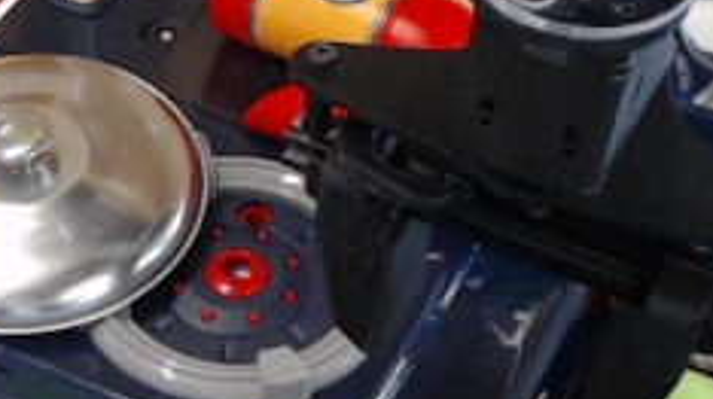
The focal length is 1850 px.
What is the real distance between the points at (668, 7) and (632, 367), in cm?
8.1
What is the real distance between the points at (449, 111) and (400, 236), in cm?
4.6
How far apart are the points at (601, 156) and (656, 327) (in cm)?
3.7
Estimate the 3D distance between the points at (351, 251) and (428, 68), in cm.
4.1
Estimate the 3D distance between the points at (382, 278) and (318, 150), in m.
0.04
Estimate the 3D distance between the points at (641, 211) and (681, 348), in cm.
2.9
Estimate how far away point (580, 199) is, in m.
0.34
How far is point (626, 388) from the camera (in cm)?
36.2
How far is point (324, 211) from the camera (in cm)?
37.1
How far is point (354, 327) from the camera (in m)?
0.39
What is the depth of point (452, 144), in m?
0.35
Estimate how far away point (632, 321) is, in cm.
34.8
